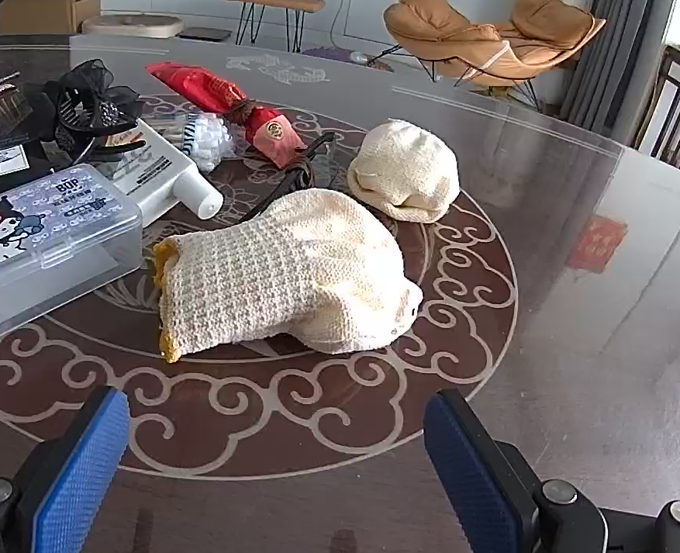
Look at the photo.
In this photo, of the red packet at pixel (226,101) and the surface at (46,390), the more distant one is the red packet at pixel (226,101).
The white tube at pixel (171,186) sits 9 in from the camera.
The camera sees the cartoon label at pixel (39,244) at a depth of 6 in.
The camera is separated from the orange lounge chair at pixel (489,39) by 61 in.
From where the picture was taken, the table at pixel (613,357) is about 9 in away.
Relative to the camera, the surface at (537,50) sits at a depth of 69 in.
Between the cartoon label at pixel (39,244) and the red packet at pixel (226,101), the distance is 7 in.
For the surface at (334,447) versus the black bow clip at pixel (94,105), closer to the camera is the surface at (334,447).
